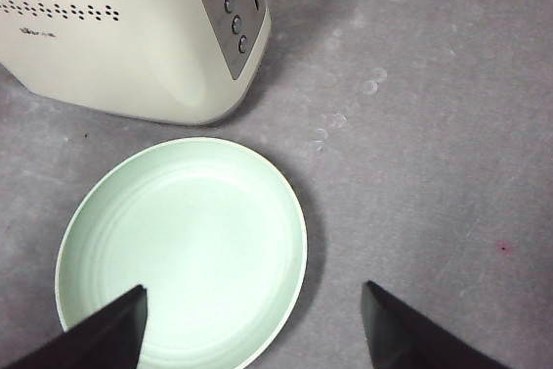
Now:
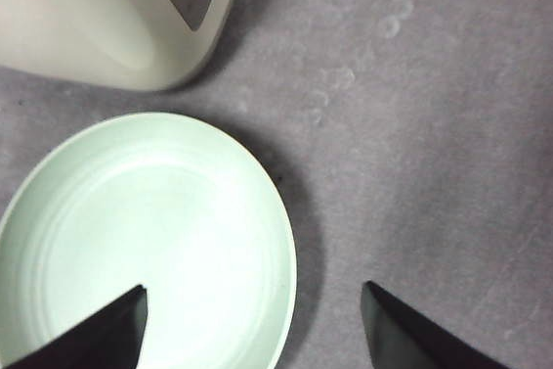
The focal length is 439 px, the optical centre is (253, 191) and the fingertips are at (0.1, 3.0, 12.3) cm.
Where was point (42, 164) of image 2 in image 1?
[105, 177]
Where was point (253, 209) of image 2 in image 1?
[273, 208]
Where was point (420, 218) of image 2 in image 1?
[396, 214]
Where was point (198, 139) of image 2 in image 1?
[233, 158]
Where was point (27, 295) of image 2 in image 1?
[87, 275]
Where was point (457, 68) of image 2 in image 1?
[418, 114]
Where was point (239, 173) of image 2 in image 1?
[264, 182]
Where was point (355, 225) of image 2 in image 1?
[348, 220]
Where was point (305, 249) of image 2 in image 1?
[311, 237]
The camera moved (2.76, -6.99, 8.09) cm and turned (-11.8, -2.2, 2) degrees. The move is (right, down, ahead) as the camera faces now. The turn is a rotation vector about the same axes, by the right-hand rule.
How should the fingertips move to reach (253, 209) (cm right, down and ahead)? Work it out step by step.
Match in image 1: (273, 208)
Lens distortion: small
Without the rotation = (273, 208) rotated by (11.8, 2.2, -2) degrees = (289, 116)
Disparity in y = 116 - 209 = -93 px
Pixels from centre = 116 - 191 = -75 px
Depth = (focal length · move down - pixels from centre · move ahead) / disparity = (439 · (-6.99) - (-75) · 8.09) / (-93) = (-3068.61 - (-606.75)) / (-93) = -2461.86 / (-93) = 26.5 cm
Right of the camera = (x - centre x) · depth / focal length = (253 - 253) · 26.5 / 439 = 0.0 cm
Down from the camera = (y - centre y) · depth / focal length = (209 - 191) · 26.5 / 439 = 1.1 cm
Offset = (right, down, depth) - fingertips = (0.0, 1.1, 26.5) - (0.1, 3.0, 12.3) = (-0.1, -1.9, 14.2) cm
If I closed now, would that point be between the fingertips? no
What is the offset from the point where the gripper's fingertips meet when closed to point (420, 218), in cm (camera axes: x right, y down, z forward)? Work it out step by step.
Match in image 1: (396, 214)
Lens distortion: small
Without the rotation = (396, 214) rotated by (11.8, 2.2, -2) degrees = (416, 117)
Disparity in y = 117 - 218 = -101 px
Pixels from centre = 117 - 191 = -74 px
Depth = (focal length · move down - pixels from centre · move ahead) / disparity = (439 · (-6.99) - (-74) · 8.09) / (-101) = (-3068.61 - (-598.66)) / (-101) = -2469.95 / (-101) = 24.5 cm
Right of the camera = (x - centre x) · depth / focal length = (420 - 253) · 24.5 / 439 = 9.3 cm
Down from the camera = (y - centre y) · depth / focal length = (218 - 191) · 24.5 / 439 = 1.5 cm
Offset = (right, down, depth) - fingertips = (9.3, 1.5, 24.5) - (0.1, 3.0, 12.3) = (9.2, -1.5, 12.2) cm
If I closed now, would that point be between the fingertips? no
